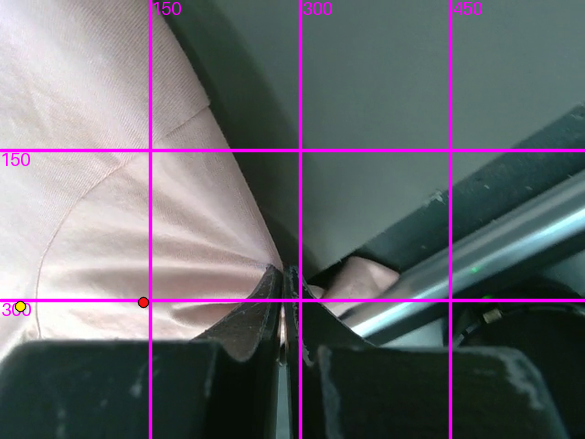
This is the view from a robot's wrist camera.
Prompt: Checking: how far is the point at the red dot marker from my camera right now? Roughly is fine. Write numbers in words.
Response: Seventeen centimetres.

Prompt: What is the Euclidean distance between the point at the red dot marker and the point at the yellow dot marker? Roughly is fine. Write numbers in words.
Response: Eight centimetres.

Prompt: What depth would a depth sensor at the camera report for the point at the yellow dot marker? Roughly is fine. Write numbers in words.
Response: Nineteen centimetres.

